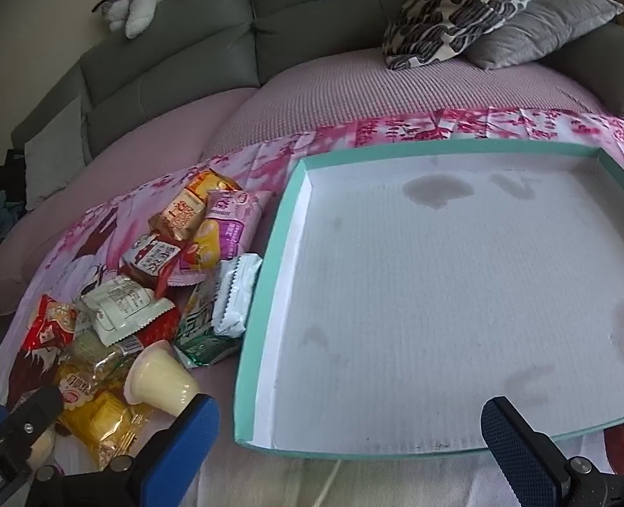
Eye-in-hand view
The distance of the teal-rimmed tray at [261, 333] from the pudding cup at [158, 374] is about 0.069 m.
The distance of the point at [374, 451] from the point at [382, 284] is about 0.098 m.
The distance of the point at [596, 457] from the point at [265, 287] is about 0.205 m.
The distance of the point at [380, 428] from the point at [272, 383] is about 0.064 m.
